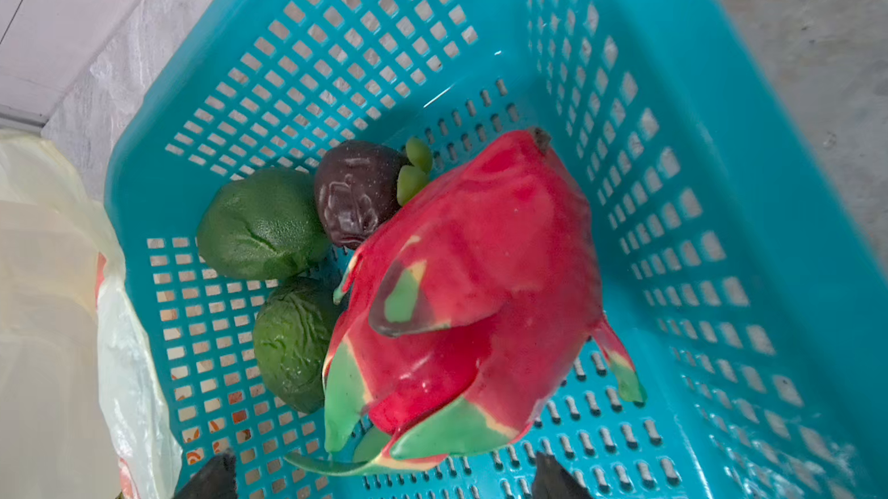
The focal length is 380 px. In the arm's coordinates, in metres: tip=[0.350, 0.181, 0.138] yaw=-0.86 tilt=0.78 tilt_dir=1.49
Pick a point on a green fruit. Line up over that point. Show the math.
Green fruit: pixel (262, 237)
Where the gripper would land: (446, 424)
Gap right in the image: about -0.124 m
Gap up in the image: about 0.062 m
Image right, in the arm's axes = (cos(yaw), sin(yaw)) = (cos(-0.86), sin(-0.86)) = (0.652, -0.758)
Image up, in the arm's axes = (-sin(yaw), cos(yaw)) = (0.758, 0.652)
Move = gap right * image right + gap up * image up = -0.124 * (0.652, -0.758) + 0.062 * (0.758, 0.652) = (-0.034, 0.134) m
New position = tip + move = (0.350, 0.181) + (-0.034, 0.134) = (0.316, 0.315) m
Distance to move = sqrt((-0.034)^2 + 0.134^2) = 0.138 m
Already lined up (within 0.02 m)? 0.138 >= 0.02, so no
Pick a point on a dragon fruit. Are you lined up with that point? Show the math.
Dragon fruit: pixel (474, 313)
Where the gripper would land: (446, 424)
Gap right in the image: about 0.015 m
Gap up in the image: about 0.034 m
Image right, in the arm's axes = (cos(yaw), sin(yaw)) = (cos(-0.86), sin(-0.86)) = (0.652, -0.758)
Image up, in the arm's axes = (-sin(yaw), cos(yaw)) = (0.758, 0.652)
Move = gap right * image right + gap up * image up = 0.015 * (0.652, -0.758) + 0.034 * (0.758, 0.652) = (0.036, 0.011) m
New position = tip + move = (0.350, 0.181) + (0.036, 0.011) = (0.386, 0.192) m
Distance to move = sqrt(0.036^2 + 0.011^2) = 0.038 m
Lined up (within 0.02 m)? 0.038 >= 0.02, so no
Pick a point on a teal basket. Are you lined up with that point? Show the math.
Teal basket: pixel (455, 20)
Where the gripper would land: (446, 424)
Gap right in the image: about -0.020 m (measured in the arm's xy plane; from this camera angle, the point appears right of the landing spot)
Gap up in the image: about 0.157 m
Image right, in the arm's axes = (cos(yaw), sin(yaw)) = (cos(-0.86), sin(-0.86)) = (0.652, -0.758)
Image up, in the arm's axes = (-sin(yaw), cos(yaw)) = (0.758, 0.652)
Move = gap right * image right + gap up * image up = -0.020 * (0.652, -0.758) + 0.157 * (0.758, 0.652) = (0.106, 0.118) m
New position = tip + move = (0.350, 0.181) + (0.106, 0.118) = (0.456, 0.299) m
Distance to move = sqrt(0.106^2 + 0.118^2) = 0.159 m
Lined up (within 0.02 m)? 0.159 >= 0.02, so no
